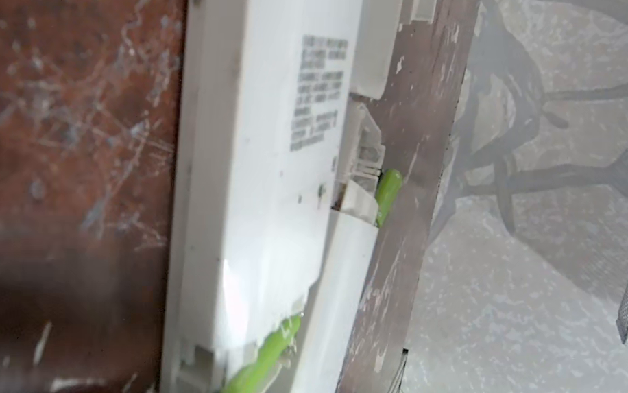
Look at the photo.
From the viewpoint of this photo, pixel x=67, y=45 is 5.4 centimetres away.
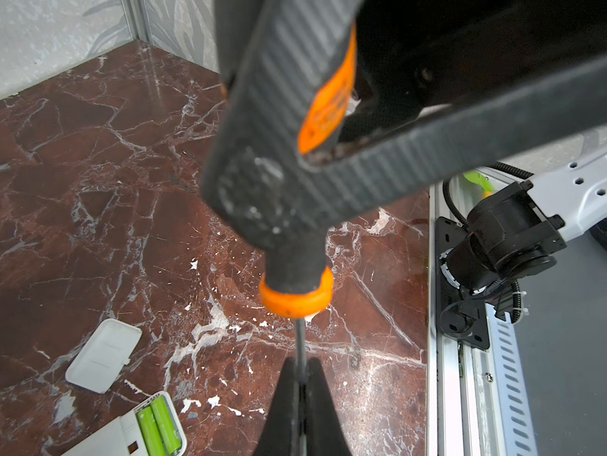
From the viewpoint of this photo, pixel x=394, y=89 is 9.6 centimetres away.
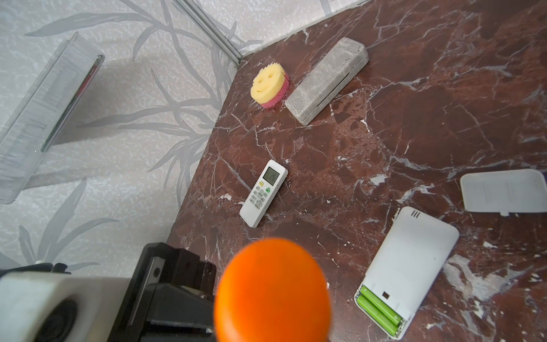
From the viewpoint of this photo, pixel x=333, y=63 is 36.2 centimetres away.
